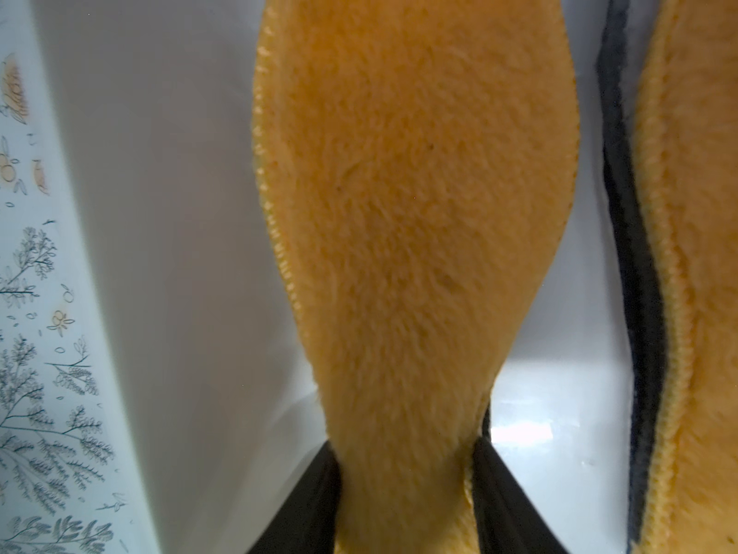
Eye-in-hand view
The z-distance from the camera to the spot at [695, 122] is 7.0 centimeters.
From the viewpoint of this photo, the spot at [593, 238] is 9.5 centimeters away.
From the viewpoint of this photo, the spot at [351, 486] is 7.7 centimeters away.
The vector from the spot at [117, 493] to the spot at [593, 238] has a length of 27.2 centimeters.
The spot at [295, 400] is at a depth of 12.0 centimeters.
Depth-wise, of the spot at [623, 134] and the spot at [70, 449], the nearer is the spot at [623, 134].
